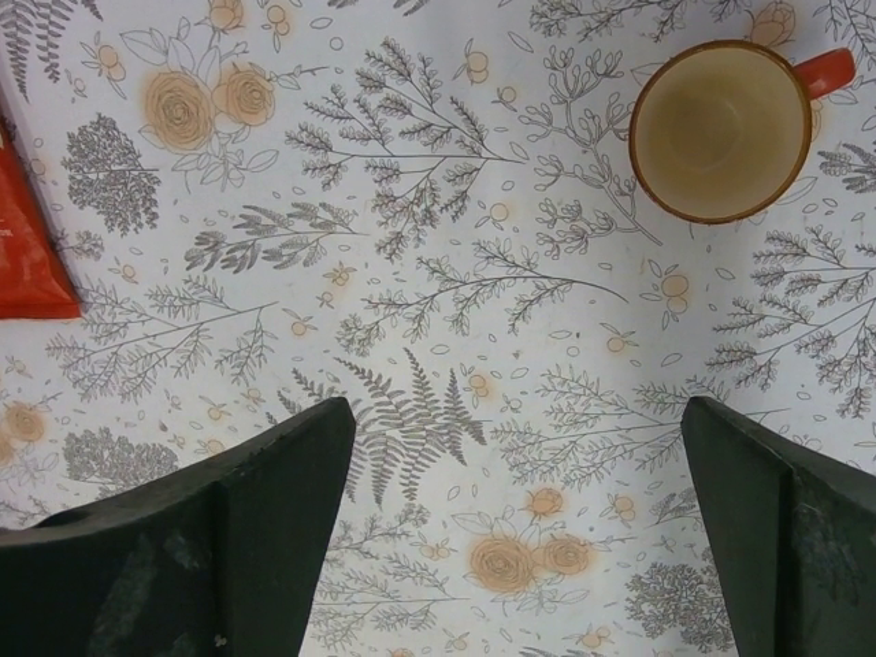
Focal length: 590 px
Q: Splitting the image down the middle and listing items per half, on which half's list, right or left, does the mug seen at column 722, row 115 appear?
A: right
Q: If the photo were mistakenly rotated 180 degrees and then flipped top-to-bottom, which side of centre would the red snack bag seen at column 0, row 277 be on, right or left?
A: right
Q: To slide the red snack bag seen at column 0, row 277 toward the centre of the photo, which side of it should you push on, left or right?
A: left
